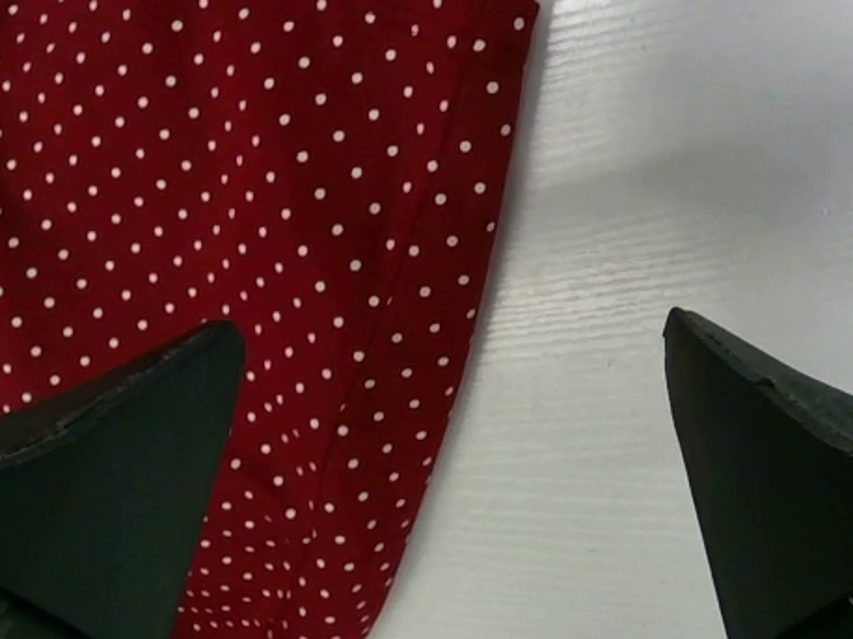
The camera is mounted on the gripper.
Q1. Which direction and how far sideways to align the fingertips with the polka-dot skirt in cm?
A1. Around 8.8 centimeters to the left.

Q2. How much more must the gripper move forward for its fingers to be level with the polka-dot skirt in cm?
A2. Approx. 9.9 centimeters.

